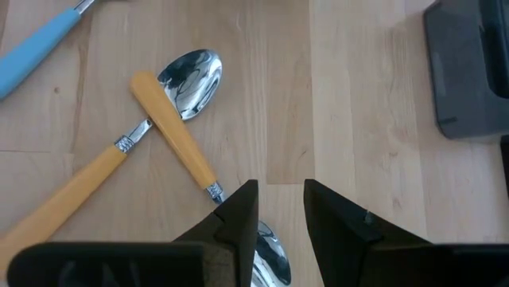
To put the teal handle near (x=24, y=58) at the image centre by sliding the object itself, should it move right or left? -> Right
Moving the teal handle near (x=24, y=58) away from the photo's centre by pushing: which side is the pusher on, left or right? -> Right
